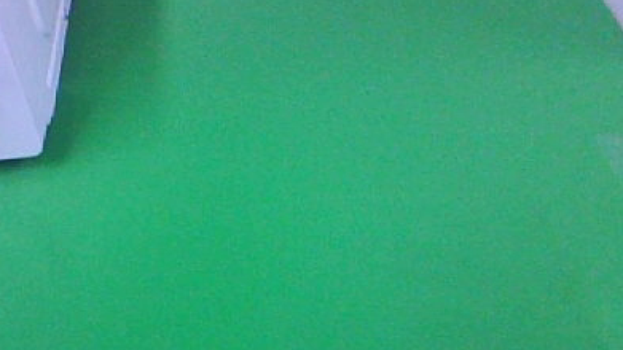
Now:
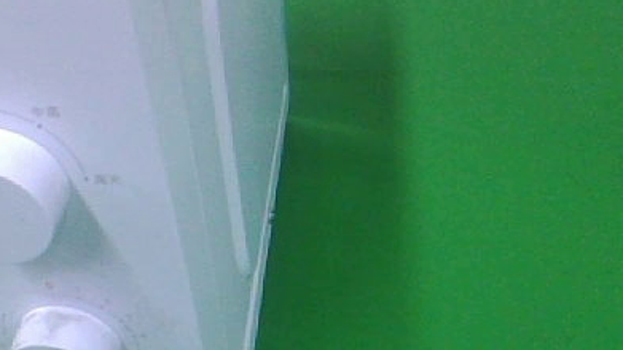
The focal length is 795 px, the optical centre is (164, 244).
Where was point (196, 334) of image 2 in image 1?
[1, 34]
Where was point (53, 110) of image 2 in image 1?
out of view
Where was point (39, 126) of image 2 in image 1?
out of view
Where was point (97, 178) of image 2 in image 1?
out of view
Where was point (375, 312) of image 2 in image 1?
[137, 66]
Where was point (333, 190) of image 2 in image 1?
[111, 0]
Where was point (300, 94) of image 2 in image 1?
out of view
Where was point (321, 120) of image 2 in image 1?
out of view
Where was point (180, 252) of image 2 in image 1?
out of view
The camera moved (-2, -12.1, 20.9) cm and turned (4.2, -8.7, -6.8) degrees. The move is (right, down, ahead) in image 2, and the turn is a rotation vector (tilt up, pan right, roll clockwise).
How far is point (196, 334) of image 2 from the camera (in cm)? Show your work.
Match in image 1: (1, 34)
Lens distortion: small
Without the rotation = (1, 34) rotated by (-4.2, 8.7, 6.8) degrees = (147, 88)
Parallax in y = 88 - 334 = -246 px
Pixels from centre = 88 - 244 = -156 px
Depth = (focal length · move down - pixels from centre · move ahead) / parallax = (795 · (-12.1) - (-156) · 20.9) / (-246) = (-9619.5 - (-3260.4)) / (-246) = -6359.1 / (-246) = 25.9 cm
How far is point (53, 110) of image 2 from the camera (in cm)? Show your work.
Match in image 1: out of view, so can't triangulate
Depth by eye ≈ 20.3 cm
